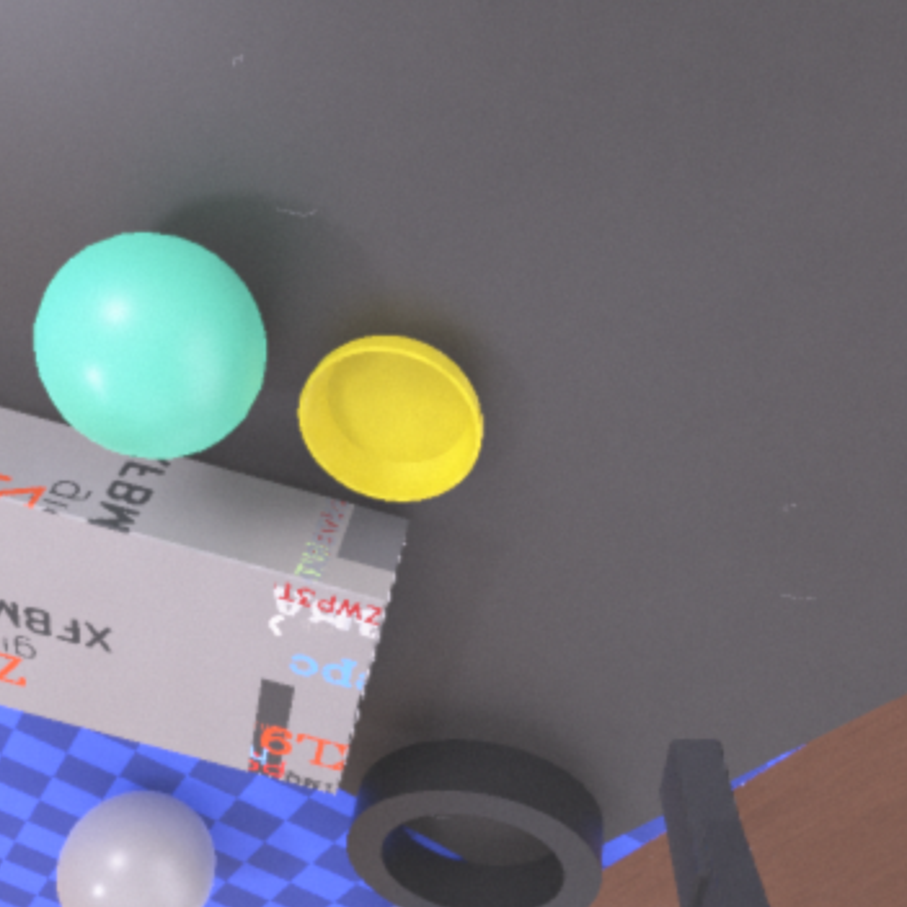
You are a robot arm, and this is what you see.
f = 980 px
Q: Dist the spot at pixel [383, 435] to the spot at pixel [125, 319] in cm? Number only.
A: 8.9
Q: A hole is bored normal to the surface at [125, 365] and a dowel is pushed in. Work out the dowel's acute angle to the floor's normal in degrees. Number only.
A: 25
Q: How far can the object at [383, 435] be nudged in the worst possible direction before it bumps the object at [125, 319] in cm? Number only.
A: 1.3
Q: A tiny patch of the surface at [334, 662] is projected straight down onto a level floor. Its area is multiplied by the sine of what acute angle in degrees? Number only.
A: 90
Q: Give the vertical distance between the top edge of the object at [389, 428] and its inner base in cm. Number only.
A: 1.2
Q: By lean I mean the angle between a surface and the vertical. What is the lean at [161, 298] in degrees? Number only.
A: 28
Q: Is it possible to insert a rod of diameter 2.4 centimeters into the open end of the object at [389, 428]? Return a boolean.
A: True
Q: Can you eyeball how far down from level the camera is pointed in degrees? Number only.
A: 53
